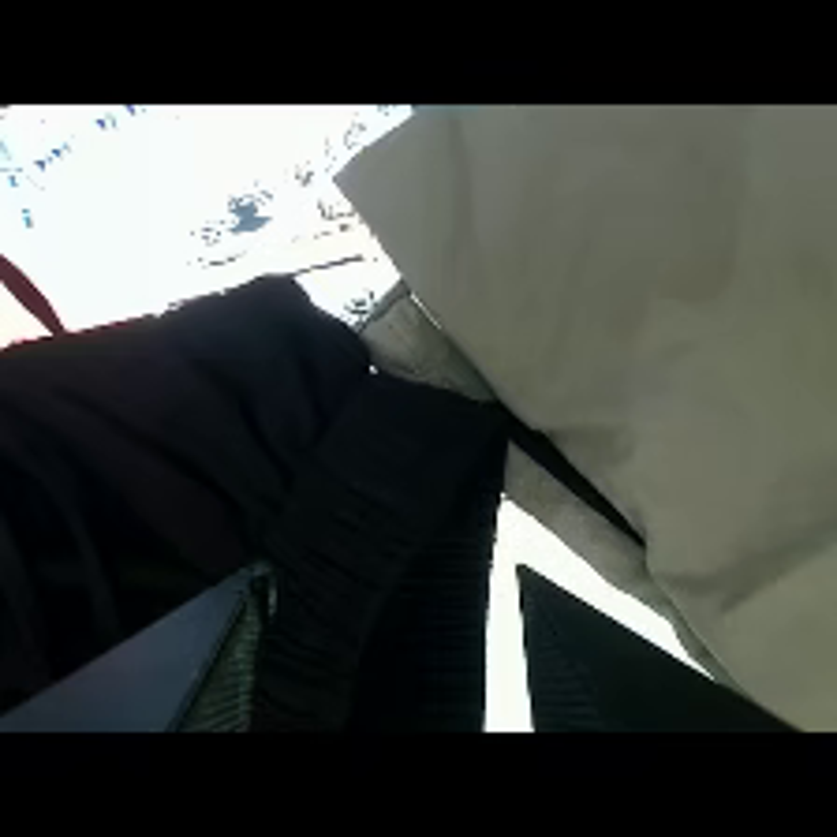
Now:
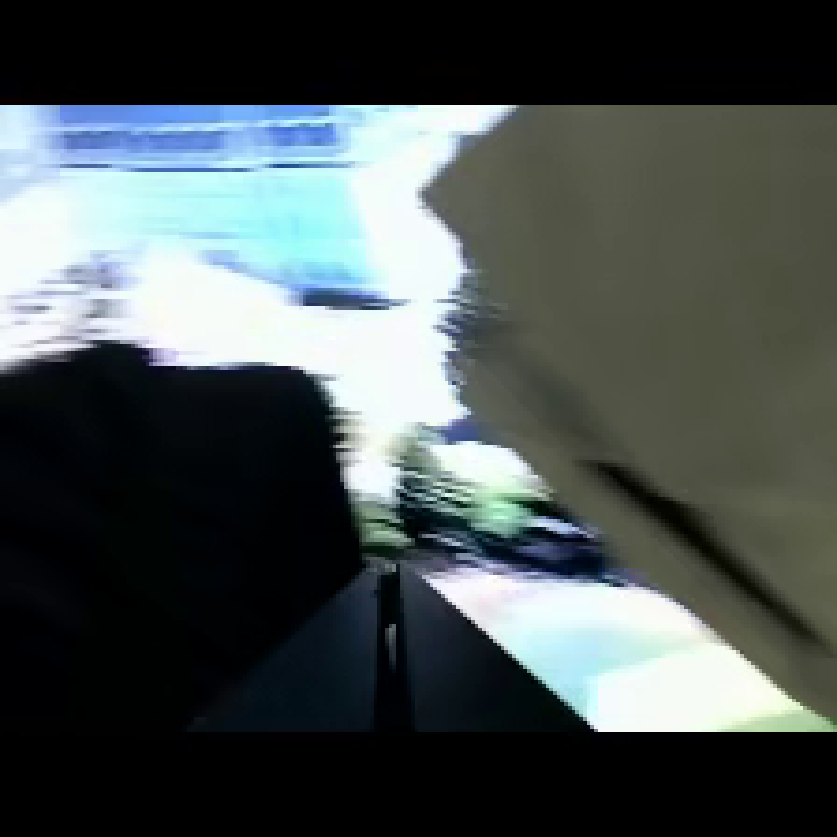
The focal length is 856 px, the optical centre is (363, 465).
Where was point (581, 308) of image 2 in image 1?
[461, 269]
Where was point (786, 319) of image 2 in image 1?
[621, 282]
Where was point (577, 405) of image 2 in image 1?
[459, 350]
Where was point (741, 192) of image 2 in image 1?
[584, 181]
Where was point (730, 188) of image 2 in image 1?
[576, 177]
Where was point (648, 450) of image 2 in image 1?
[516, 386]
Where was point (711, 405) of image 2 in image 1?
[565, 350]
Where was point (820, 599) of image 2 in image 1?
[650, 503]
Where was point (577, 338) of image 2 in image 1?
[458, 293]
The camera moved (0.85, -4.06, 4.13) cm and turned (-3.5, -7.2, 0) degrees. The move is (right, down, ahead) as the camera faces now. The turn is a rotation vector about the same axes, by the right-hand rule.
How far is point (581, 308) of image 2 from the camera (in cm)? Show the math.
Match in image 1: (461, 269)
Lens distortion: small
With the camera's turn undone = (461, 269) rotated by (3.5, 7.2, 0) degrees = (575, 208)
Disparity in y = 208 - 308 = -100 px
Pixels from centre = 208 - 465 = -257 px
Depth = (focal length * move down - pixels from centre * move ahead) / disparity = (856 * (-4.06) - (-257) * 4.13) / (-100) = (-3475.36 - (-1061.41)) / (-100) = -2413.95 / (-100) = 24.1 cm
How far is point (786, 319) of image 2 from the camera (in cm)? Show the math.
Match in image 1: (621, 282)
Lens distortion: small
With the camera's turn undone = (621, 282) rotated by (3.5, 7.2, 0) degrees = (749, 216)
Disparity in y = 216 - 319 = -103 px
Pixels from centre = 216 - 465 = -249 px
Depth = (focal length * move down - pixels from centre * move ahead) / disparity = (856 * (-4.06) - (-249) * 4.13) / (-103) = (-3475.36 - (-1028.37)) / (-103) = -2446.99 / (-103) = 23.8 cm
